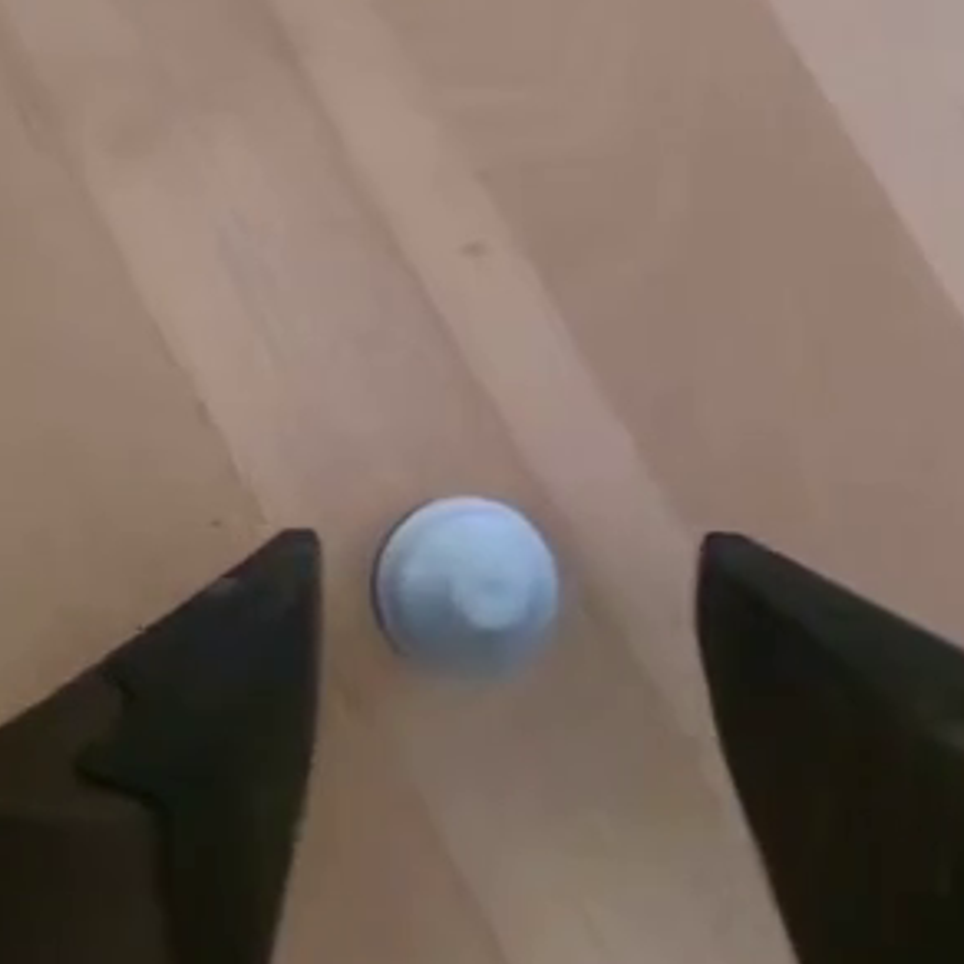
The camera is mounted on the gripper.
The small white-capped bottle near (463, 582) is how far from the camera?
A) 23.0 centimetres
B) 12.4 centimetres
C) 42.6 centimetres
D) 78.9 centimetres
-> B)
I'd like to know the width of the small white-capped bottle near (463, 582).
A) 2.3 centimetres
B) 1.2 centimetres
C) 4.5 centimetres
-> A)
